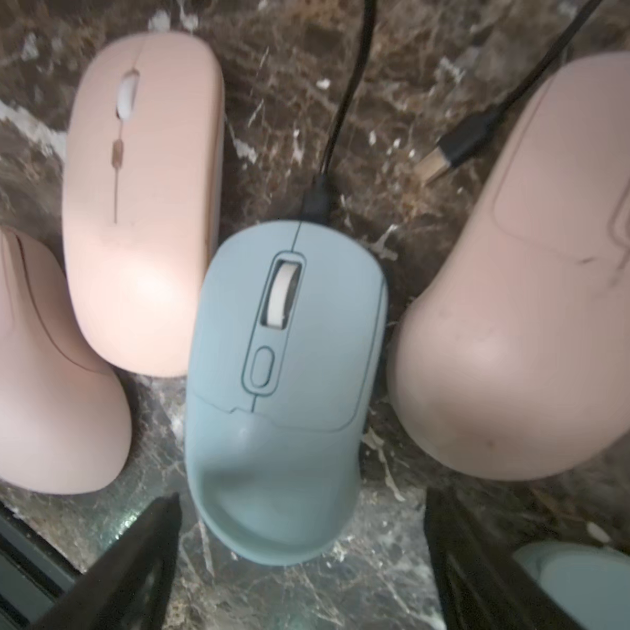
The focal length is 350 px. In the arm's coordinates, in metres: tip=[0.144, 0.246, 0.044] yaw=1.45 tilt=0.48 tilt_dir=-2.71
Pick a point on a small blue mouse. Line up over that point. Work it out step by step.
Small blue mouse: at (281, 382)
Going straight down, the gripper lands at: (306, 511)
Gap right in the picture ~ -0.007 m
Gap up in the picture ~ 0.032 m
Picture right, in the arm's axes = (cos(yaw), sin(yaw)) = (cos(1.45), sin(1.45)) = (0.121, 0.993)
Picture up, in the arm's axes = (-sin(yaw), cos(yaw)) = (-0.993, 0.121)
Move = gap right * picture right + gap up * picture up = -0.007 * (0.121, 0.993) + 0.032 * (-0.993, 0.121) = (-0.033, -0.003) m
Goal = tip + move = (0.144, 0.246) + (-0.033, -0.003) = (0.111, 0.243) m
Length of the move = sqrt((-0.033)**2 + (-0.003)**2) = 0.033 m
Lined up to begin with (within 0.02 m)? 0.033 >= 0.02, so no
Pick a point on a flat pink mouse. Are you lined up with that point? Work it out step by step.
Flat pink mouse: at (145, 219)
Going straight down, the gripper lands at: (306, 511)
Gap right in the picture ~ -0.056 m
Gap up in the picture ~ 0.076 m
Picture right, in the arm's axes = (cos(yaw), sin(yaw)) = (cos(1.45), sin(1.45)) = (0.121, 0.993)
Picture up, in the arm's axes = (-sin(yaw), cos(yaw)) = (-0.993, 0.121)
Move = gap right * picture right + gap up * picture up = -0.056 * (0.121, 0.993) + 0.076 * (-0.993, 0.121) = (-0.082, -0.046) m
Goal = tip + move = (0.144, 0.246) + (-0.082, -0.046) = (0.062, 0.200) m
Length of the move = sqrt((-0.082)**2 + (-0.046)**2) = 0.094 m
Lined up (within 0.02 m)? 0.094 >= 0.02, so no
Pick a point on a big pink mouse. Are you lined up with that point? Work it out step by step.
Big pink mouse: at (591, 284)
Going straight down, the gripper lands at: (306, 511)
Gap right in the picture ~ 0.061 m
Gap up in the picture ~ 0.057 m
Picture right, in the arm's axes = (cos(yaw), sin(yaw)) = (cos(1.45), sin(1.45)) = (0.121, 0.993)
Picture up, in the arm's axes = (-sin(yaw), cos(yaw)) = (-0.993, 0.121)
Move = gap right * picture right + gap up * picture up = 0.061 * (0.121, 0.993) + 0.057 * (-0.993, 0.121) = (-0.049, 0.067) m
Goal = tip + move = (0.144, 0.246) + (-0.049, 0.067) = (0.095, 0.313) m
Length of the move = sqrt((-0.049)**2 + 0.067**2) = 0.083 m
Lined up (within 0.02 m)? 0.083 >= 0.02, so no
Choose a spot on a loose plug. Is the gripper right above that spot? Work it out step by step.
Loose plug: at (449, 151)
Going straight down, the gripper lands at: (306, 511)
Gap right in the picture ~ 0.036 m
Gap up in the picture ~ 0.094 m
Picture right, in the arm's axes = (cos(yaw), sin(yaw)) = (cos(1.45), sin(1.45)) = (0.121, 0.993)
Picture up, in the arm's axes = (-sin(yaw), cos(yaw)) = (-0.993, 0.121)
Move = gap right * picture right + gap up * picture up = 0.036 * (0.121, 0.993) + 0.094 * (-0.993, 0.121) = (-0.089, 0.047) m
Goal = tip + move = (0.144, 0.246) + (-0.089, 0.047) = (0.055, 0.293) m
Length of the move = sqrt((-0.089)**2 + 0.047**2) = 0.101 m
Lined up (within 0.02 m)? 0.101 >= 0.02, so no
